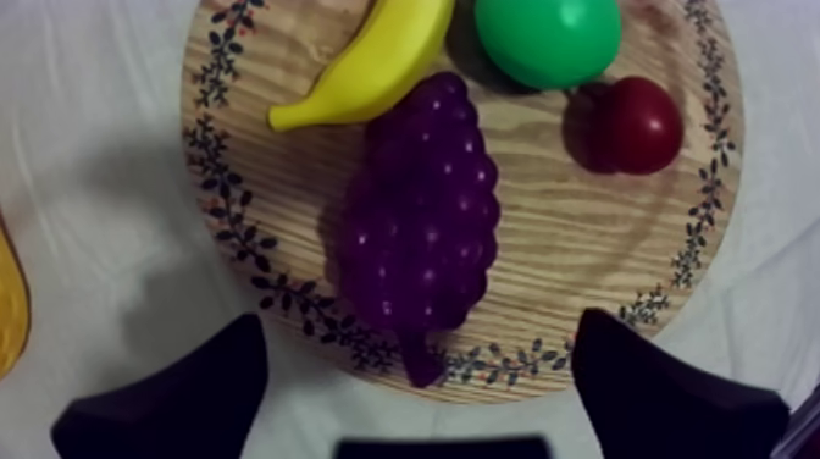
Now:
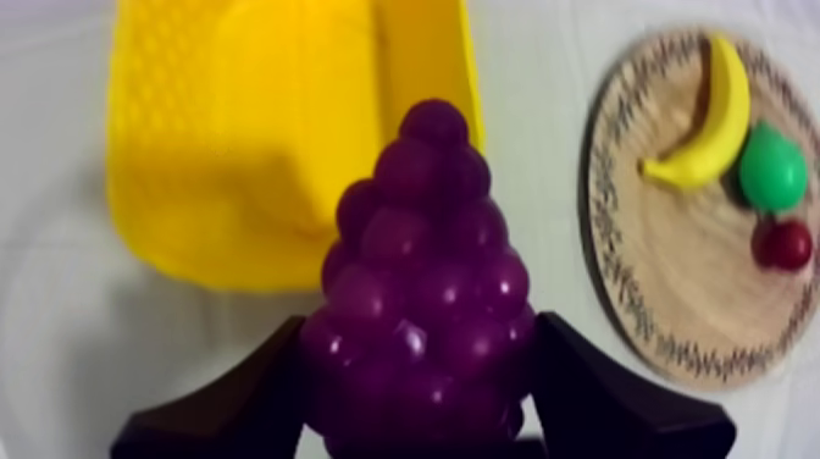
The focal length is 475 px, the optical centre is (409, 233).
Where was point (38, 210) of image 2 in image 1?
out of view
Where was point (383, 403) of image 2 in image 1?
moved
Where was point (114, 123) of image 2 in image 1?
out of view
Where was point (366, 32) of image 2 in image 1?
out of view
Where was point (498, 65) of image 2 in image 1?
[61, 86]
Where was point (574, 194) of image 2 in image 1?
[194, 207]
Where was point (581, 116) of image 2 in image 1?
[172, 91]
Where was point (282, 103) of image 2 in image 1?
out of view
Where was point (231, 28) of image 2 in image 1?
out of view
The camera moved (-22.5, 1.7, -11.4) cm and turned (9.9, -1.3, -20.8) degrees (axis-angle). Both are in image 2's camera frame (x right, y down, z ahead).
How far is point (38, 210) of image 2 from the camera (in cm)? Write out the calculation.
Match in image 1: out of view, so can't triangulate
Depth ≈ 30.5 cm
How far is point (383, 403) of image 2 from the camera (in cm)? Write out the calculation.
Match in image 1: it moved, so can't triangulate
Depth ≈ 10.4 cm
